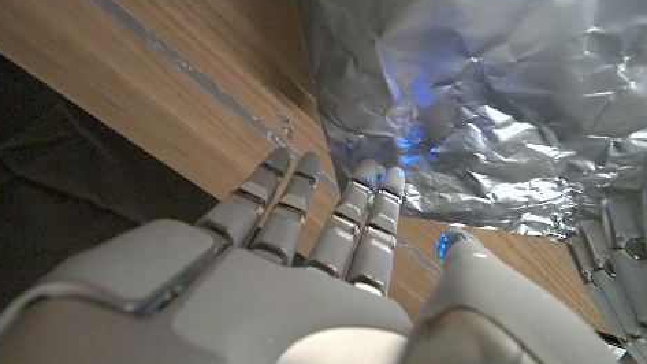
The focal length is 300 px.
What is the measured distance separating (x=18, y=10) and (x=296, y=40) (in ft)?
0.91

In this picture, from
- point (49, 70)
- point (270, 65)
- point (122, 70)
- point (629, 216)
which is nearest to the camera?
point (629, 216)

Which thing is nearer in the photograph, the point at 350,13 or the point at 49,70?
the point at 350,13

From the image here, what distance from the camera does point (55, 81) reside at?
0.38 m

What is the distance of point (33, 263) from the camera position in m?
0.37

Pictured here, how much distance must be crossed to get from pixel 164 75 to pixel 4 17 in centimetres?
18.0

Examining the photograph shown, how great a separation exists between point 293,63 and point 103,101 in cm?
29.7

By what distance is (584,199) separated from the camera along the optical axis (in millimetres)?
154

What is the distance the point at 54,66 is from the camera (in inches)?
13.62

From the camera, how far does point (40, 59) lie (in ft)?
1.14

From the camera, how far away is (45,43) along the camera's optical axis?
312 millimetres

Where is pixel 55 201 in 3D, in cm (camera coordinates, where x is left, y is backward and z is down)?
(33.4, -39.5, 2.4)

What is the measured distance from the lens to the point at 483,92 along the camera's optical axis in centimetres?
12.0

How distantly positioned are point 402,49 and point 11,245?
1.580ft

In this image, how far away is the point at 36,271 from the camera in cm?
37.3

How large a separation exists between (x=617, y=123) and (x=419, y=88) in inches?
3.04

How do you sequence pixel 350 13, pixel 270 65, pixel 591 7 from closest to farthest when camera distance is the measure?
pixel 591 7 → pixel 350 13 → pixel 270 65

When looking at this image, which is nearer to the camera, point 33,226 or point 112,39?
point 112,39

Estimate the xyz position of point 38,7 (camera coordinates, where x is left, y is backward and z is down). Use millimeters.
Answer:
(230, -264, -130)

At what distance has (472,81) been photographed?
0.385ft

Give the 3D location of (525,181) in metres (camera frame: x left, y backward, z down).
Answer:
(-0.108, -0.157, 0.000)

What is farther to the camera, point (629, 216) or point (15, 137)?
point (15, 137)

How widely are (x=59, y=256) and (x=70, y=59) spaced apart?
221 millimetres
